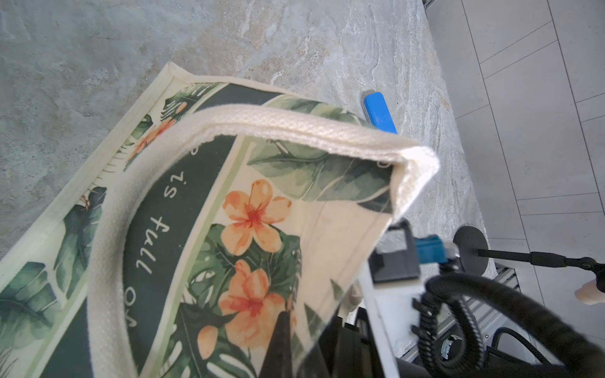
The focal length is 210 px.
* **the spot at <211, 213> vs the spot at <425, 125> farther:** the spot at <425, 125>
* **the spot at <68, 249> vs the spot at <186, 286> farther:** the spot at <68, 249>
* **the spot at <103, 58> vs the spot at <244, 345> farther:** the spot at <103, 58>
